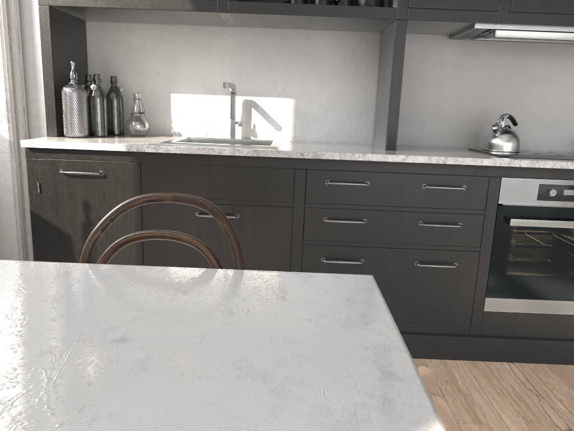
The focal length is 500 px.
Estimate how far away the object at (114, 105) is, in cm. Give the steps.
Edge pixels: (114, 76), (116, 135)
Physical span ~ 31.3 cm
Span in pixels = sqrt((116 - 114)**2 + (135 - 76)**2) = 59 px
Distance = focal length * physical span / span in pixels = 500 * 31.3 / 59 = 265.3 cm
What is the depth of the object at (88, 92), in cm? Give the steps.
Edge pixels: (89, 74), (88, 135)
Physical span ~ 31.3 cm
Span in pixels = sqrt((89 - 88)**2 + (135 - 74)**2) = 61 px
Distance = focal length * physical span / span in pixels = 500 * 31.3 / 61 = 256.6 cm
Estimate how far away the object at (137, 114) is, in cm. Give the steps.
Edge pixels: (137, 92), (137, 136)
Physical span ~ 22.9 cm
Span in pixels = 136 - 92 = 44 px
Distance = focal length * physical span / span in pixels = 500 * 22.9 / 44 = 260.2 cm
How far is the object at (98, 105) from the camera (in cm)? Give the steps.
Edge pixels: (96, 74), (99, 136)
Physical span ~ 31.1 cm
Span in pixels = sqrt((99 - 96)**2 + (136 - 74)**2) = 62 px
Distance = focal length * physical span / span in pixels = 500 * 31.1 / 62 = 250.8 cm
